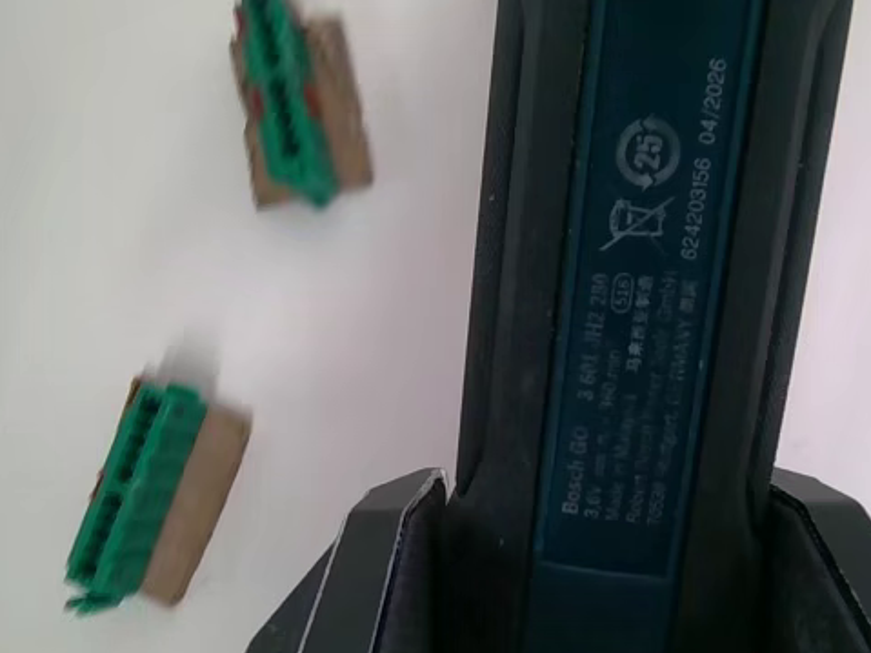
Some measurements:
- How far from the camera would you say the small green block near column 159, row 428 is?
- 14.7 cm.
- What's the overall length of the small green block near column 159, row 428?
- 5.4 cm.
